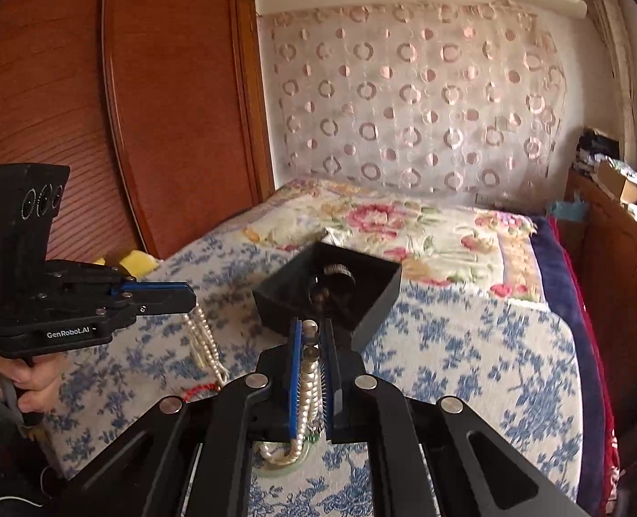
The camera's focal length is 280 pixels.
The photo places point <208, 89> at a depth of 38.6in.
The photo places point <410, 274> at a depth of 32.7in.
The photo places point <483, 342> at a depth of 10.6in.
The photo places point <228, 143> at a depth of 46.8in.
